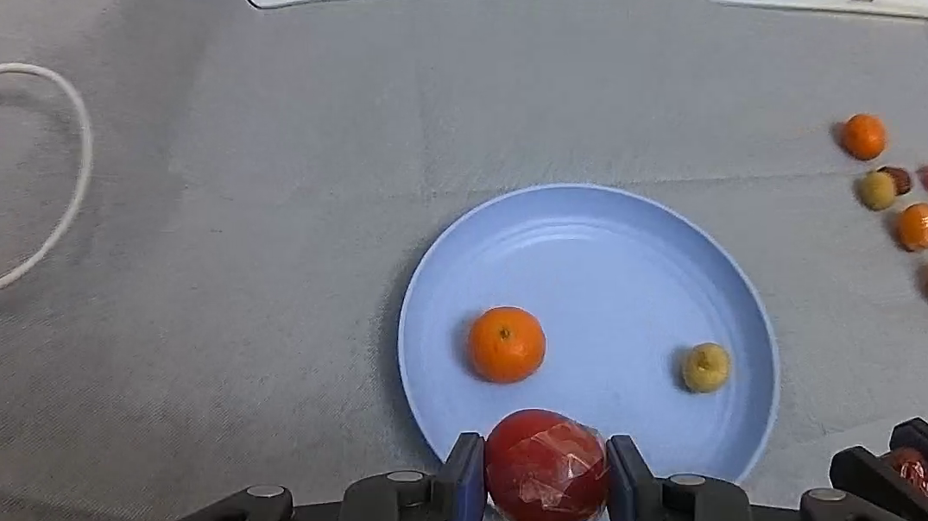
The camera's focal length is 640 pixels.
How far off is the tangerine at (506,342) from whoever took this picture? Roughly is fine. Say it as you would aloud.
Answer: thirty centimetres
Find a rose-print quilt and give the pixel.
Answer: rose-print quilt not visible
